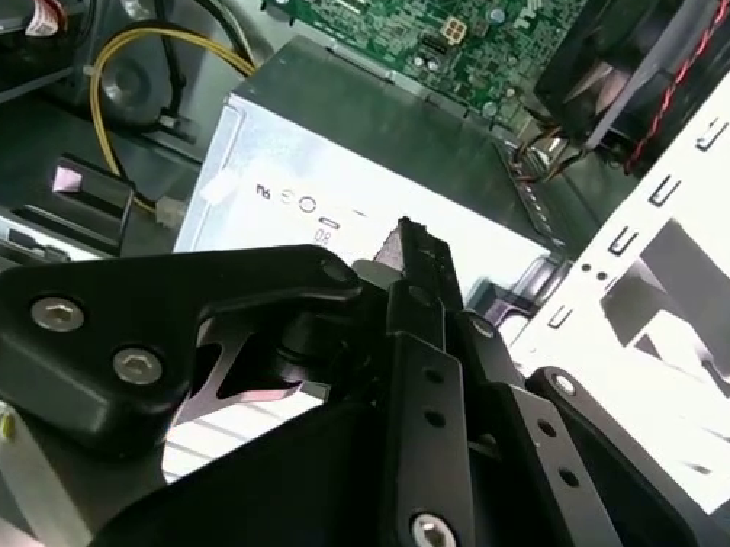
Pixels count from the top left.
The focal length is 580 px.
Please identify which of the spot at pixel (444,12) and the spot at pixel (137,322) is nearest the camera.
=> It looks like the spot at pixel (137,322) is nearer.
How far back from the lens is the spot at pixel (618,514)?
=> It's 97 millimetres away.
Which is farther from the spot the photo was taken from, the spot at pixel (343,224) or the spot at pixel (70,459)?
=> The spot at pixel (343,224) is more distant.
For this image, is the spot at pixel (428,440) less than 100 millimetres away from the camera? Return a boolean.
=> true
